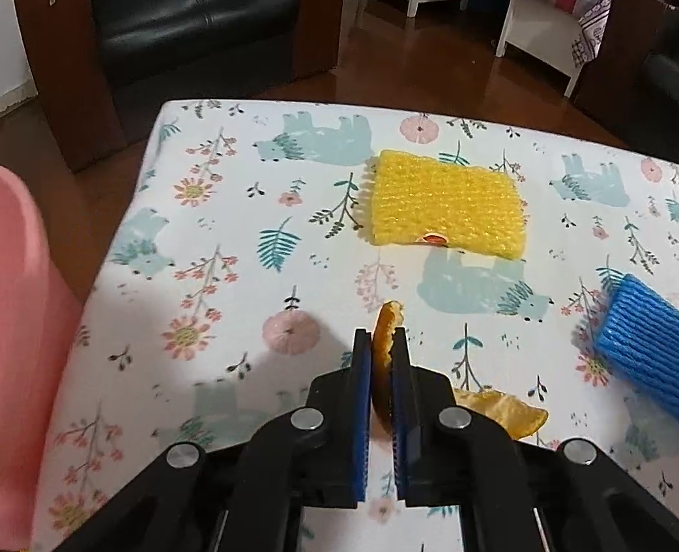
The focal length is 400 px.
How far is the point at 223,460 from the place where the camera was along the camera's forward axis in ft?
0.26

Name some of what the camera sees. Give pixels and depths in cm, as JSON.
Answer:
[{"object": "bench", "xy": [228, 255], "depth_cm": 18.1}]

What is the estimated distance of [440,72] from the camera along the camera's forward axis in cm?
130.0

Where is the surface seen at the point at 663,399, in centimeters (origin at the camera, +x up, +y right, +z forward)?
(-6.3, 14.9, 13.6)

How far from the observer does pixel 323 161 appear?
21.6 cm

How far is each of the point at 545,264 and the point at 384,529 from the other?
5.79 inches

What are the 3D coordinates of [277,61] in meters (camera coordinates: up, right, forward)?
(0.621, -0.195, 1.051)

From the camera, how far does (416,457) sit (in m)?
0.07

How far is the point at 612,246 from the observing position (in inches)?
7.67

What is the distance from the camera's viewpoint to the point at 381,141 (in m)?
0.22

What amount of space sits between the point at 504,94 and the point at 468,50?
0.38 metres

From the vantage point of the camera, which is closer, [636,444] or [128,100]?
[636,444]

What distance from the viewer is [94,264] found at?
75.9cm

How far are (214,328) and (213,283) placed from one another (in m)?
0.02

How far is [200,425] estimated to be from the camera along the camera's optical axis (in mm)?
138

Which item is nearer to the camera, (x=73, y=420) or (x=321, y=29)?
(x=73, y=420)

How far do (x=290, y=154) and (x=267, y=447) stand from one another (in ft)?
0.58

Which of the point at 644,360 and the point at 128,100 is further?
the point at 128,100
